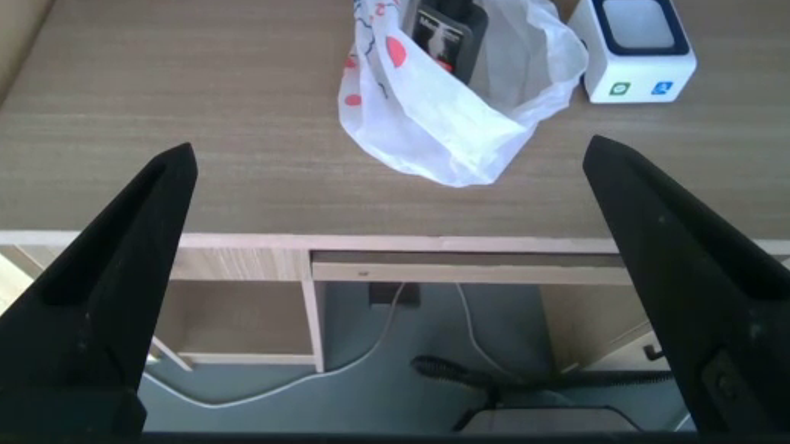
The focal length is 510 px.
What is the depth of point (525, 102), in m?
0.478
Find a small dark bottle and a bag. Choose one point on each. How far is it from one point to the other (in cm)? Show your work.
Small dark bottle: at (452, 17), depth: about 44.0 cm
Bag: at (444, 130), depth: about 41.1 cm
Offset across the image: about 10.1 cm
Depth offset = 44.0 - 41.1 = 2.9 cm
Distance = sqrt(offset across the image^2 + depth offset^2) = sqrt(10.1^2 + 2.9^2) = 10.5 cm
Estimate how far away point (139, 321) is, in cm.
9.7
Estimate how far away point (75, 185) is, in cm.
45.2
